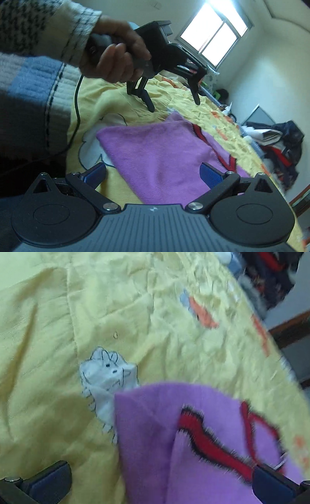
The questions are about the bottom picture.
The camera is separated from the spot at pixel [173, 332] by 28.7 cm.
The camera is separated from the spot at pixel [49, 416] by 14.4 cm.
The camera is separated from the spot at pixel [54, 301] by 17.8 cm.
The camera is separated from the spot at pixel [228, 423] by 28.6 cm.
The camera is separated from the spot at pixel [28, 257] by 16.5 cm.
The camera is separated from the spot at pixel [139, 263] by 29.7 cm.
